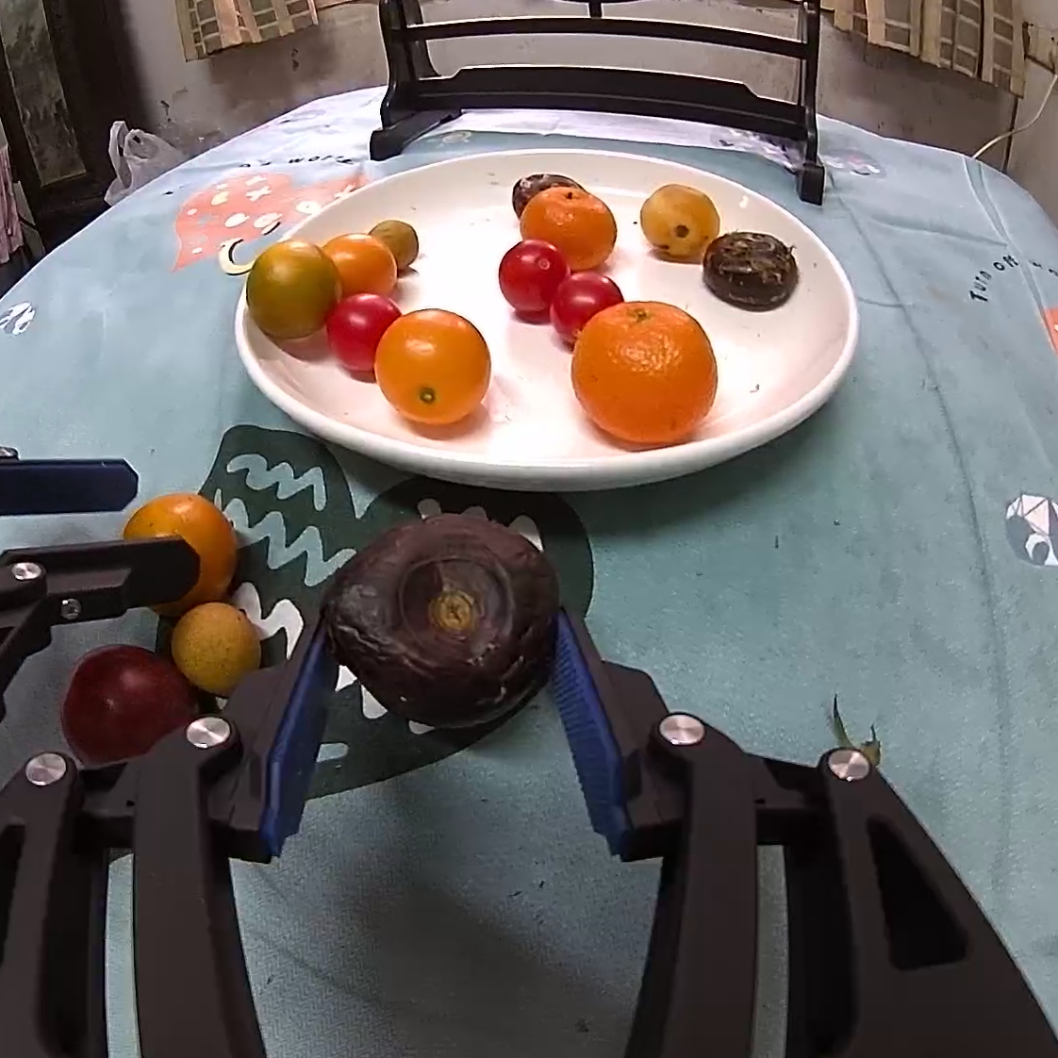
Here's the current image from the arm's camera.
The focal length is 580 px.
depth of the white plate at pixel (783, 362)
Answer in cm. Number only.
19.0
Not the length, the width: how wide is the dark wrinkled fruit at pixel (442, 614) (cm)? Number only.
4.4
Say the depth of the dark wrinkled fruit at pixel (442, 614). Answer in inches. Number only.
4.3
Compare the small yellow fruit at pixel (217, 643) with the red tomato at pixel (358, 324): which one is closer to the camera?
small yellow fruit
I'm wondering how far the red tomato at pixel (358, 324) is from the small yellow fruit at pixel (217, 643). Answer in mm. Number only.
122
